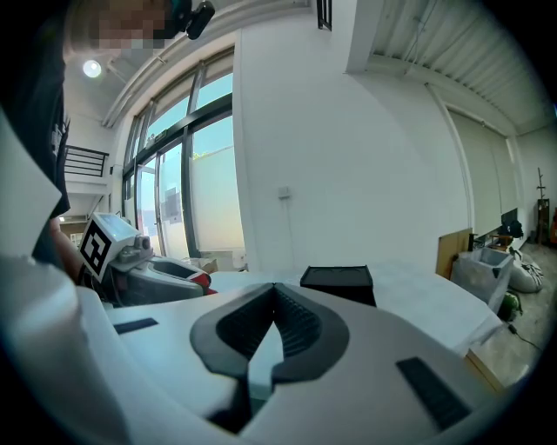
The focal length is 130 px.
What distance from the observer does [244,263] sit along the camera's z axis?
1.417m

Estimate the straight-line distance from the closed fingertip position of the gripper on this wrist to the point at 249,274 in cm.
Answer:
70.3

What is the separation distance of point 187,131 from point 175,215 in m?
1.205

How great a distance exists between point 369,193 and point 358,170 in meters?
0.177

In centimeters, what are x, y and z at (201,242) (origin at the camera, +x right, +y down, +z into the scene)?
(-97.1, 27.8, 151.1)

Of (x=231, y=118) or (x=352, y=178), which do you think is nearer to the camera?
(x=352, y=178)

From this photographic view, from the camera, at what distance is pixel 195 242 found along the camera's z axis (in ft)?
4.961

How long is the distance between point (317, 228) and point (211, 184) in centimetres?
127.6

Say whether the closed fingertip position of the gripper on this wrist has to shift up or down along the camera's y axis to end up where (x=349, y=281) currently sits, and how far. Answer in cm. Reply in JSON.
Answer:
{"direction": "down", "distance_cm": 14.7}

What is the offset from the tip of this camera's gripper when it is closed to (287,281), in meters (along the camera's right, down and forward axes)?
(0.050, 0.234, 0.486)

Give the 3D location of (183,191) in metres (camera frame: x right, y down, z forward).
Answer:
(-1.247, -0.384, 1.484)

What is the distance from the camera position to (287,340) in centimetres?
7.8

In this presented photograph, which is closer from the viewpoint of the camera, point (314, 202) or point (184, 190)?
point (314, 202)

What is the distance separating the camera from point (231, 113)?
1.336 meters

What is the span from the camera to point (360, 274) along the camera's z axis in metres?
0.405

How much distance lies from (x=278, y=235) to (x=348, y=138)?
89.3cm

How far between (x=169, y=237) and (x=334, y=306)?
2.290 m

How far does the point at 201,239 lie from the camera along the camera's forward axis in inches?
59.34

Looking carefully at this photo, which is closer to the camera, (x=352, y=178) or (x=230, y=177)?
(x=352, y=178)

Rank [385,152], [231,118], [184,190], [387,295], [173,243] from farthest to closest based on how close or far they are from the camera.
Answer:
[173,243] > [184,190] > [231,118] > [385,152] > [387,295]

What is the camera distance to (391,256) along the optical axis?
0.783 meters

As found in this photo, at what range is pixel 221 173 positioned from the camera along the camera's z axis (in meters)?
1.394

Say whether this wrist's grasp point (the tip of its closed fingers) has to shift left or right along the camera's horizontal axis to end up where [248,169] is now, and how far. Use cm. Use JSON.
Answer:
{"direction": "left", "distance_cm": 23.1}

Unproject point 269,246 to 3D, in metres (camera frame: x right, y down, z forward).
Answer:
(-0.069, 0.193, 0.978)

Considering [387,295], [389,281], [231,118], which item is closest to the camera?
[387,295]

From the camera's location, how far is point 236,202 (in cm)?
136.4

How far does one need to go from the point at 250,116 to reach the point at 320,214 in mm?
1034
